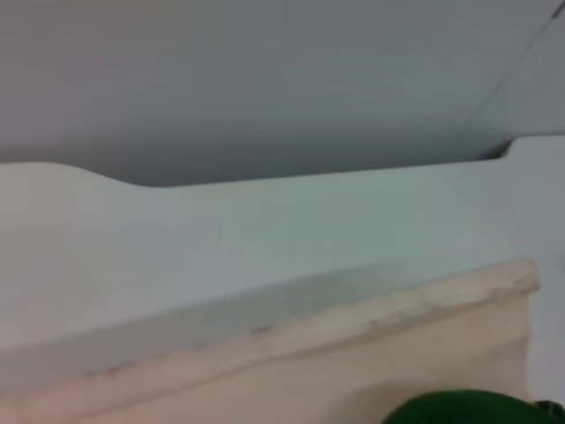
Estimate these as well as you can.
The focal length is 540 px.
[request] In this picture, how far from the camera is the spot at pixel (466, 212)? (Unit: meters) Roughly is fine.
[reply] 0.51 m.
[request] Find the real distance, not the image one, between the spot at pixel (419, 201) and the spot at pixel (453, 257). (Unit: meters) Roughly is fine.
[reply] About 0.06 m apart.
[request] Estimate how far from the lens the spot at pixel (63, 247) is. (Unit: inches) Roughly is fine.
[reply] 14 in from the camera.
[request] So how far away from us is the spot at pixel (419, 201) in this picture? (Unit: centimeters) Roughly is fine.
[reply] 50 cm from the camera.
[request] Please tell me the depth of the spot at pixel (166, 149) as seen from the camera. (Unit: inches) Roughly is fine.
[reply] Its depth is about 18 in.
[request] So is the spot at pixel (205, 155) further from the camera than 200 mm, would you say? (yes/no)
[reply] Yes.
